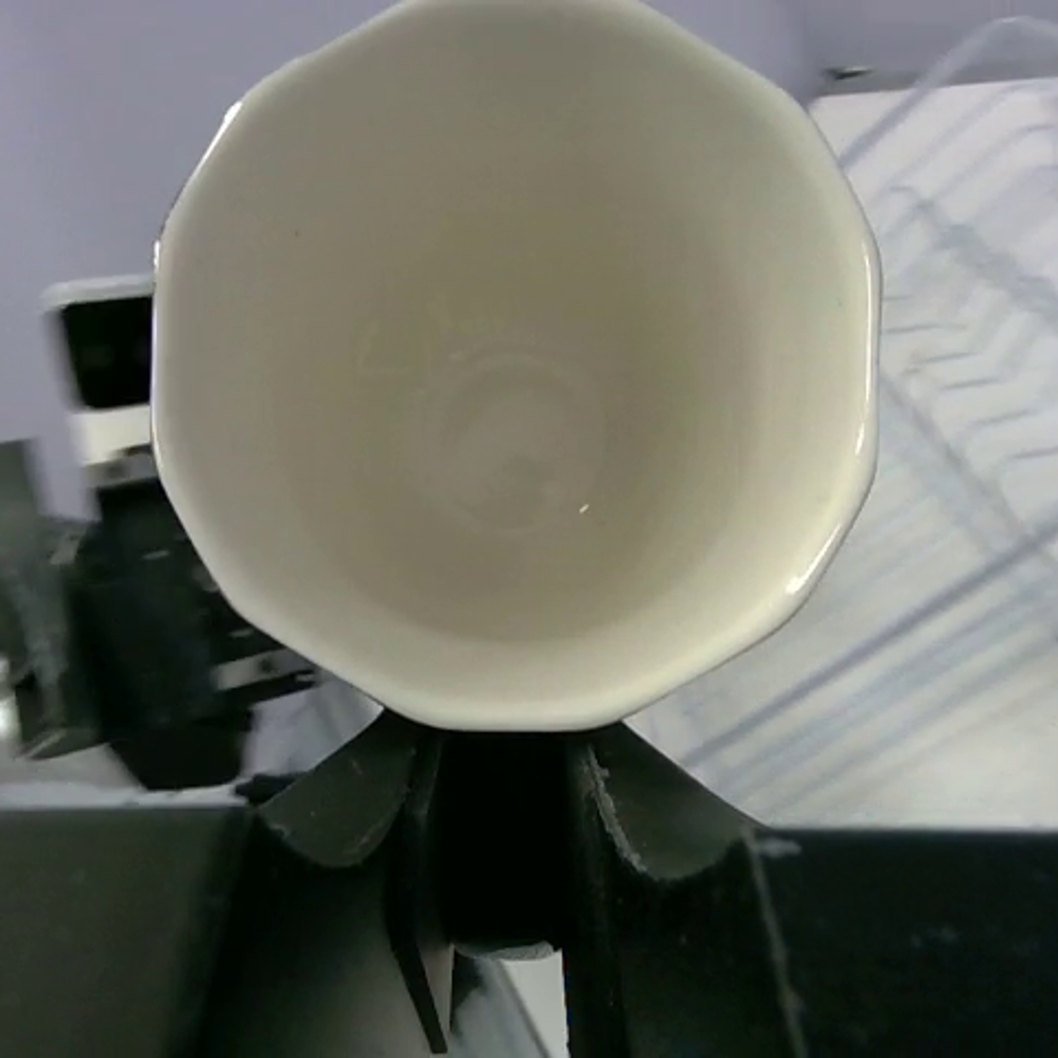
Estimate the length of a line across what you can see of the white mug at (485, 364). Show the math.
Real size ≈ 7.9 cm
Edges: (155, 364), (873, 364)
Size in the image = 873 - 155 = 718 px
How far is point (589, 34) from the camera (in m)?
0.096
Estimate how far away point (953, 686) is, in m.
0.432
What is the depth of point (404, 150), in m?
0.107
